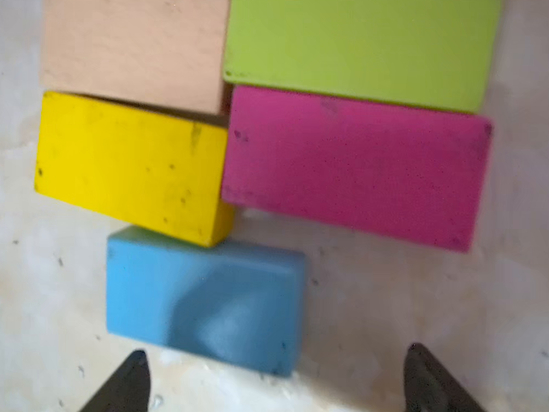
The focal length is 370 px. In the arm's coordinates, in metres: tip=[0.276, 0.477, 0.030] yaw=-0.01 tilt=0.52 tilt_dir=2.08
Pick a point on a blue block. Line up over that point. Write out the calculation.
Blue block: pixel (204, 298)
Spot straight below the gripper: (275, 371)
Gap right in the picture ≈ -0.020 m
Gap up in the picture ≈ 0.016 m
Picture right, in the arm's axes = (cos(yaw), sin(yaw)) = (cos(-0.01), sin(-0.01)) = (1.000, -0.010)
Picture up, in the arm's axes = (-sin(yaw), cos(yaw)) = (0.010, 1.000)
Move = gap right × picture right + gap up × picture up = -0.020 × (1.000, -0.010) + 0.016 × (0.010, 1.000) = (-0.020, 0.016) m
New position = tip + move = (0.276, 0.477) + (-0.020, 0.016) = (0.256, 0.493) m
Length of the move = √((-0.020)² + 0.016²) = 0.026 m
Already lined up (within 0.02 m)? 0.026 ≥ 0.02, so no
